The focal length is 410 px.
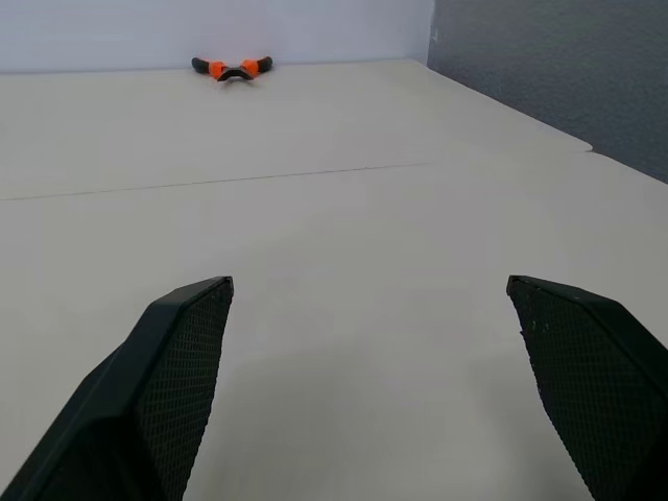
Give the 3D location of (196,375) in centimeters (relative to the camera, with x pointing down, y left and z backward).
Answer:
(2.3, 2.4, -7.6)

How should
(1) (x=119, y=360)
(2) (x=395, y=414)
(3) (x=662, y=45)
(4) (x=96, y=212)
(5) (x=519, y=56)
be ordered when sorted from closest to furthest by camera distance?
(1) (x=119, y=360) → (2) (x=395, y=414) → (4) (x=96, y=212) → (3) (x=662, y=45) → (5) (x=519, y=56)

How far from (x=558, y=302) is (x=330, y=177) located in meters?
0.232

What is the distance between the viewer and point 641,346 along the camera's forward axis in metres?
0.064

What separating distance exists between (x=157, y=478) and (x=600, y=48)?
1.709 feet

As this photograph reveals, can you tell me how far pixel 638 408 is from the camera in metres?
0.060

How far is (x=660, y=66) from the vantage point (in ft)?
1.180

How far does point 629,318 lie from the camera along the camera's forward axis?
0.070 meters

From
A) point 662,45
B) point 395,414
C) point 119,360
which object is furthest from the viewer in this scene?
point 662,45

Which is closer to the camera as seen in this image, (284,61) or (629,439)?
(629,439)

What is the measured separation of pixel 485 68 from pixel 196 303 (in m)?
0.622

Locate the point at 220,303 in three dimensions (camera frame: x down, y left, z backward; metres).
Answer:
(0.012, 0.025, -0.094)

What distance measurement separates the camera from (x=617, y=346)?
0.064 m

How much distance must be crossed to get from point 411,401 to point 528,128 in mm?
368

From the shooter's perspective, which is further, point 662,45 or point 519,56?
point 519,56

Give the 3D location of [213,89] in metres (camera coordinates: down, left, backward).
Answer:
(-0.200, 0.143, -0.511)

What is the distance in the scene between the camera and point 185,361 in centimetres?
7.1

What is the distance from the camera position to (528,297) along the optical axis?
9.2cm

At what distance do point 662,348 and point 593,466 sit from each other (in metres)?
0.023

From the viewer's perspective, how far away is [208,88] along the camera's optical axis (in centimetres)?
51.5

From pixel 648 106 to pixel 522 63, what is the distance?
180 mm

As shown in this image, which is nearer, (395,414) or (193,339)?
(193,339)

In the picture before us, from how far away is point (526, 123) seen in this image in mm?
420
